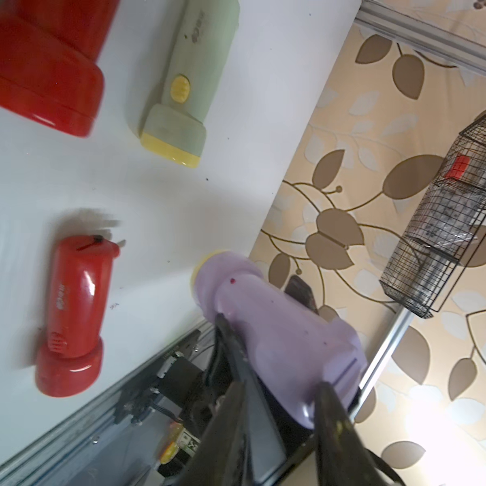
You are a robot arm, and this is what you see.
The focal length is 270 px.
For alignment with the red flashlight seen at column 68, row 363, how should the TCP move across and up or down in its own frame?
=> Go 16.7 centimeters left and 8.6 centimeters down.
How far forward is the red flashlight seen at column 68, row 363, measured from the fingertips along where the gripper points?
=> The red flashlight seen at column 68, row 363 is 8.7 centimeters ahead.
